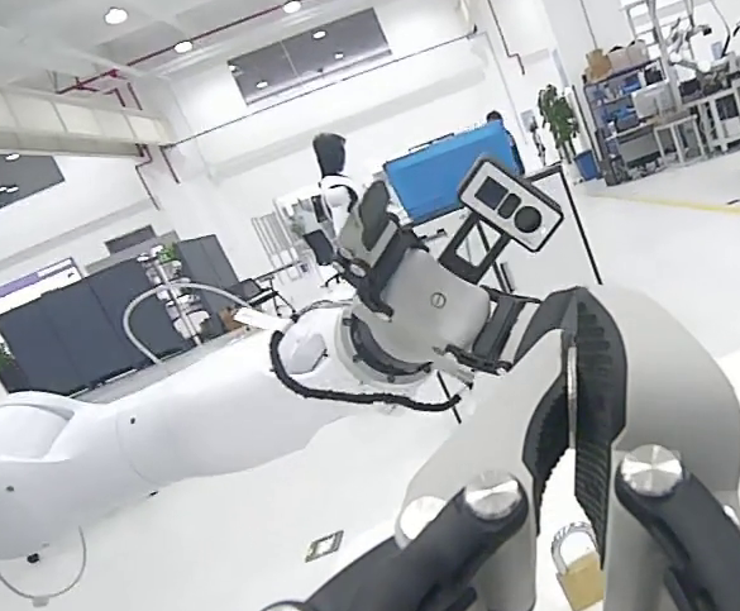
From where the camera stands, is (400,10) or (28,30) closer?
(28,30)

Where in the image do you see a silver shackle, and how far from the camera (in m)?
(581,572), 0.396 m

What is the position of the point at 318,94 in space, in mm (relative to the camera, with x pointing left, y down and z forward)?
(480, -2184, 6575)

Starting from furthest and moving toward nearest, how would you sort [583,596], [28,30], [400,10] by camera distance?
[400,10] → [28,30] → [583,596]

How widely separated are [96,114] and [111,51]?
638 millimetres

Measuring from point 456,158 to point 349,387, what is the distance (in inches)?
77.63

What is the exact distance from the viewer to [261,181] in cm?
677.1

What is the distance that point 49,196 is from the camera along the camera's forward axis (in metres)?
6.87

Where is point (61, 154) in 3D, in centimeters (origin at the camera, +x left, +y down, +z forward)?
(298.8, -150.3, 689.2)

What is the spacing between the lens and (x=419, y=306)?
331 mm

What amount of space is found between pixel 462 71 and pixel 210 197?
293.6 cm

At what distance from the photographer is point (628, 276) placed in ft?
11.97

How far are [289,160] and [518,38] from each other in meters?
2.70

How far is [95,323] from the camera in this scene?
5.35 m

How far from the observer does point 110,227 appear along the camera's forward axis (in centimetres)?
694.3

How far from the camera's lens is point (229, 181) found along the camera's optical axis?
6808mm

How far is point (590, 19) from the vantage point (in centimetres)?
456.5

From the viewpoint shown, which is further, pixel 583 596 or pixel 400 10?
pixel 400 10
